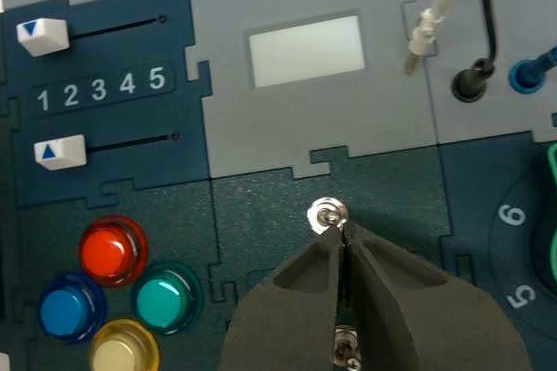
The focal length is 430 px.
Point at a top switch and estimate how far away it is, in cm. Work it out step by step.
Pixel: (41, 34)
Edges: (39, 19), (47, 53)
Size in the image = √((47 − 39)² + (53 − 19)²) = 35 px
Actual size ≈ 1.6 cm
Depth = focal length × actual size ÷ size in the image = 430 × 1.6 ÷ 35 = 19.7 cm
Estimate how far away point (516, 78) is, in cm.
17.8
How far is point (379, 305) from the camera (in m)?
0.093
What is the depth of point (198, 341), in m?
0.194
